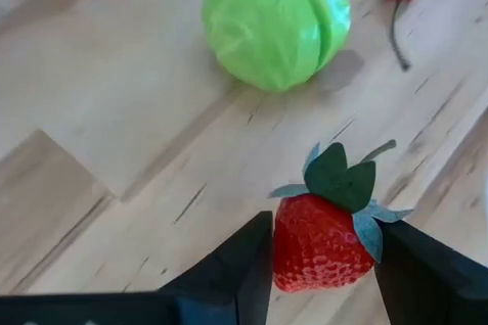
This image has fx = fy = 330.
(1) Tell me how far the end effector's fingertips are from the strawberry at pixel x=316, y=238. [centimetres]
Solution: 1.6 cm
